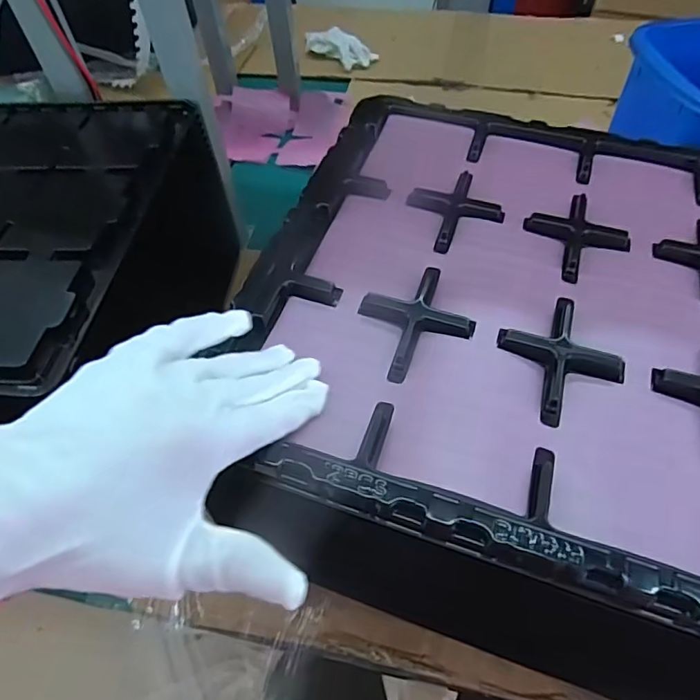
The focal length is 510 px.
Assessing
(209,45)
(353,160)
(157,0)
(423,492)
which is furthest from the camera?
(209,45)

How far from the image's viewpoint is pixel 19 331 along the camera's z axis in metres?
0.323

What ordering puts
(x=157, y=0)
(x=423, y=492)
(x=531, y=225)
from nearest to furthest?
1. (x=423, y=492)
2. (x=531, y=225)
3. (x=157, y=0)

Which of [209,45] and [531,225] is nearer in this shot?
[531,225]

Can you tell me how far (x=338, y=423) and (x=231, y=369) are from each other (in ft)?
0.196

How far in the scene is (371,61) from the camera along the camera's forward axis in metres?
0.953

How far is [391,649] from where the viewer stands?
0.382 m

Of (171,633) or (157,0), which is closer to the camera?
(171,633)

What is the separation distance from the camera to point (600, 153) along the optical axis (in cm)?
38.5

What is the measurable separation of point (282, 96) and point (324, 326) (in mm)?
658

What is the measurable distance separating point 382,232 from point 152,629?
0.351 metres

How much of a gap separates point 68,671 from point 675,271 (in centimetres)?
128.9

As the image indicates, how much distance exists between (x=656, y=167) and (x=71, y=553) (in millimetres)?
433

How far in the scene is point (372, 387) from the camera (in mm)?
271

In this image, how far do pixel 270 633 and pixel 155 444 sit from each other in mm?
274

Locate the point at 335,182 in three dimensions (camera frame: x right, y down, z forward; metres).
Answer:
(-0.011, -0.119, 0.360)

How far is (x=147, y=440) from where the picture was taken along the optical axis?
18.5 centimetres

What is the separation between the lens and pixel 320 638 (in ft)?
1.244

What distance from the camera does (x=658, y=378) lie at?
0.268 metres

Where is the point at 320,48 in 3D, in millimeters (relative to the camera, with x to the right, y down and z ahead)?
(-56, -579, 970)

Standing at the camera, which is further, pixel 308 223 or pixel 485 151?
pixel 485 151

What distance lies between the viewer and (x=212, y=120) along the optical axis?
53.1 cm

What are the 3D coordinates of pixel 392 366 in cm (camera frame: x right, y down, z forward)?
(2.3, 0.9, 27.8)
